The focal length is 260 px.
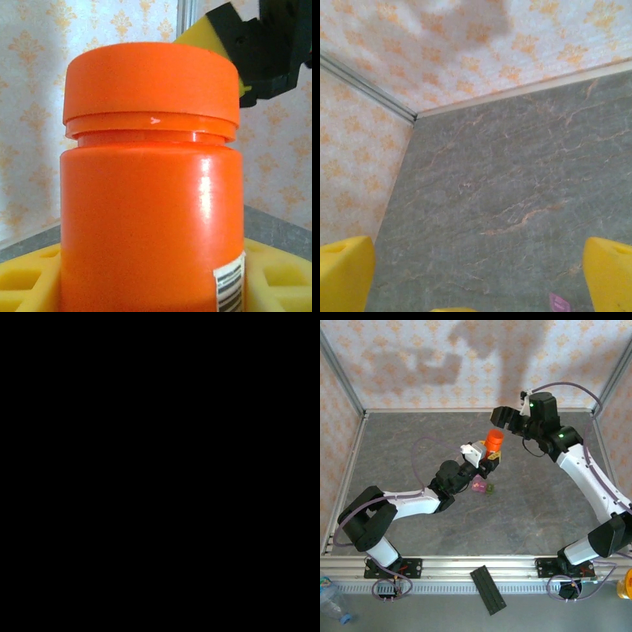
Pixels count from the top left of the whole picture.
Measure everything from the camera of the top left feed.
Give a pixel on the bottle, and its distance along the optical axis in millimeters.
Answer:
(149,195), 52 millimeters

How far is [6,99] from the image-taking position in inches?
17.57

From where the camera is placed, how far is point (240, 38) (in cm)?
14.1

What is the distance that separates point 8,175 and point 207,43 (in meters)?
0.465

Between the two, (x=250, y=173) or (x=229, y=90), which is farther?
(x=250, y=173)

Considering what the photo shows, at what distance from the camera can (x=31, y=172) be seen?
507 millimetres

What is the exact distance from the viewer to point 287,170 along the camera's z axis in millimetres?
606

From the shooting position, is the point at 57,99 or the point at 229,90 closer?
the point at 229,90

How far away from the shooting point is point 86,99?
0.185 ft

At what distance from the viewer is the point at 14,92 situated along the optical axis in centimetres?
45.2

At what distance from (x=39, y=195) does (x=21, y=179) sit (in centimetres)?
5.6

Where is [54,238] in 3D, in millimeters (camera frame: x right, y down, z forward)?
(-197, 160, 492)

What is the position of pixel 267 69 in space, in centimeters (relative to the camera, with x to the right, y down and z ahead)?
(5.6, -4.4, 12.9)

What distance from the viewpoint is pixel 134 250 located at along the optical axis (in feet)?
0.170

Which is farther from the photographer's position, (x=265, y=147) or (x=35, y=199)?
(x=265, y=147)

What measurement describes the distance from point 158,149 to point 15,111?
0.491 metres

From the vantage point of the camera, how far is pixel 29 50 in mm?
454

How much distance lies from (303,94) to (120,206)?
61.0 cm
